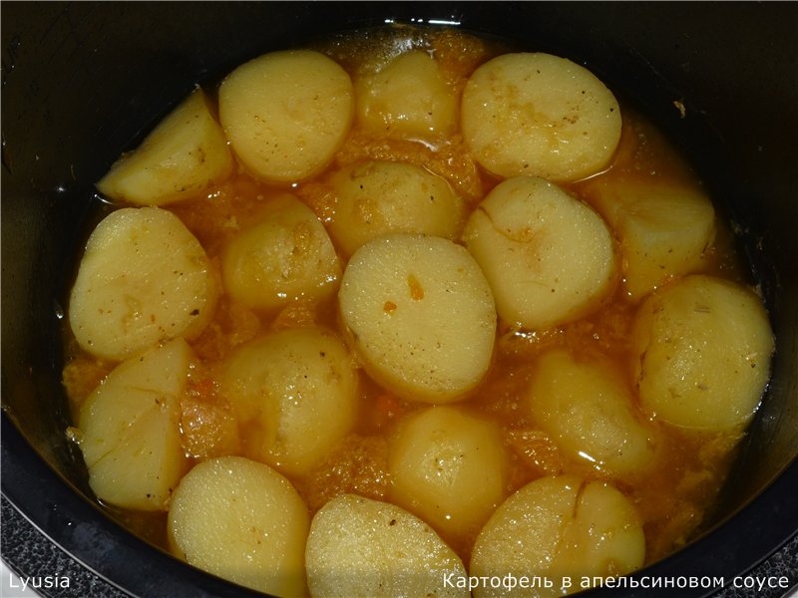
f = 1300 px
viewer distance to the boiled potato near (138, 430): 0.401 m
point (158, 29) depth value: 0.462 m
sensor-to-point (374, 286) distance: 0.408 m
